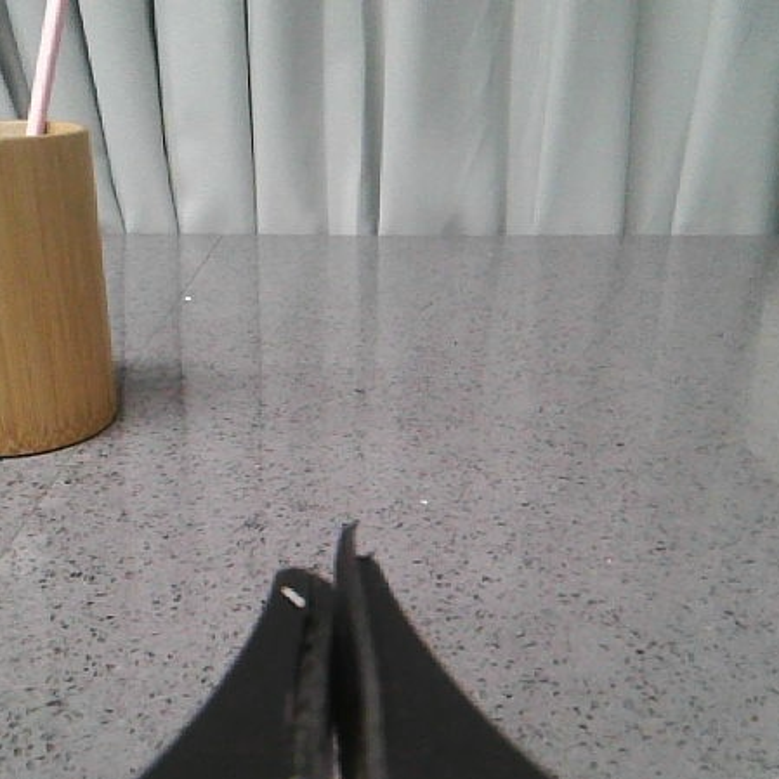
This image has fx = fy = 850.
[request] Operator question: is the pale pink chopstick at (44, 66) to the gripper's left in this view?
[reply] Yep.
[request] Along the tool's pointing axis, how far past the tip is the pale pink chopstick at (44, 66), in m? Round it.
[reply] 0.31 meters.
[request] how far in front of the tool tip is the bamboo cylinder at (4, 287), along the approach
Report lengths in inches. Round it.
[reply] 9 inches.
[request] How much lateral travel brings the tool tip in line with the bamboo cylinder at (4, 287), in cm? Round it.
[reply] Left 13 centimeters.
